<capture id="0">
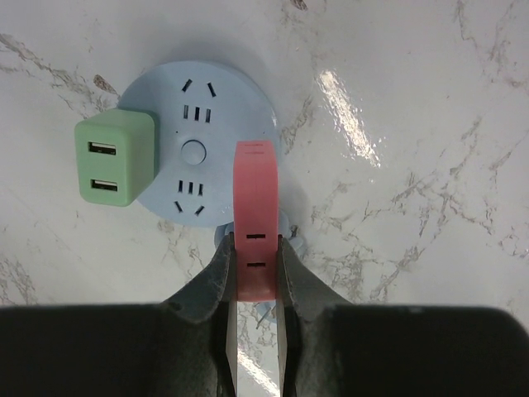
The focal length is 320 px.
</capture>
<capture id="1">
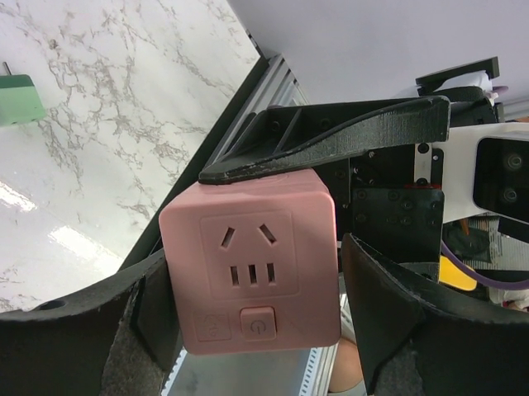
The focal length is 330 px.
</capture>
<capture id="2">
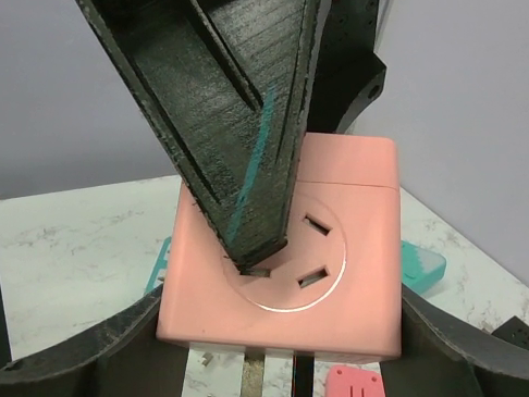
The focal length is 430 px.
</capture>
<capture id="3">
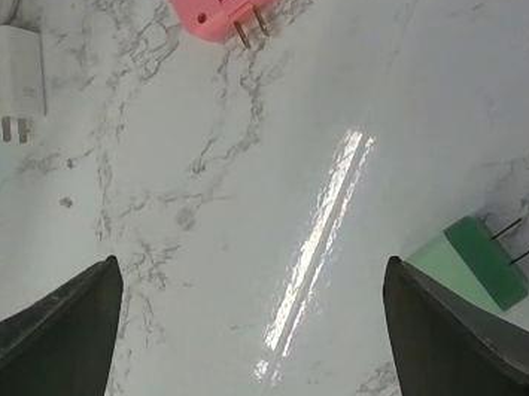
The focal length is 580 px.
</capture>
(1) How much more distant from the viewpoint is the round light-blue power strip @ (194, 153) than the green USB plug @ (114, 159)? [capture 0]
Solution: I'd say 1.7 inches.
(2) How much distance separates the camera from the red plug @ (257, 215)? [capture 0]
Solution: It's roughly 4.7 inches from the lens.
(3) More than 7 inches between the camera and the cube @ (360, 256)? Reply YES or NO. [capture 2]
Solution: NO
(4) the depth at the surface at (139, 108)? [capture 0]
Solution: The depth is 7.1 inches.
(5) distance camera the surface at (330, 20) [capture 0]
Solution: The camera is 7.3 inches from the surface at (330, 20).
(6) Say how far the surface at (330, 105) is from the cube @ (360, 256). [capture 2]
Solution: Roughly 4.0 inches in a straight line.
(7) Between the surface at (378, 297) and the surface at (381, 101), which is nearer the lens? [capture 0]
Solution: Looks like the surface at (381, 101).
